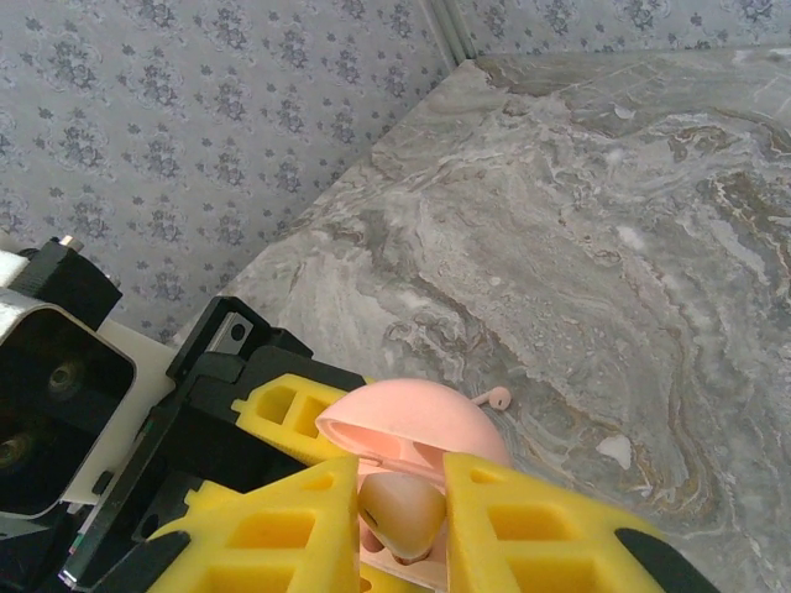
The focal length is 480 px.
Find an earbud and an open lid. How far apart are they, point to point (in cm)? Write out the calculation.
Earbud: pixel (399, 509), depth ≈ 8.8 cm
Open lid: pixel (414, 426), depth ≈ 10.1 cm
Gap in the image plane ≈ 1.2 cm
Depth gap = 10.1 - 8.8 = 1.3 cm
Distance = √(gap in the image plane² + depth gap²) = √(1.2² + 1.3²) = 1.8 cm
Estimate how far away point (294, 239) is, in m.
0.65
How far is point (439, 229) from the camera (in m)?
0.52
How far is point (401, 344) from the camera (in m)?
0.43
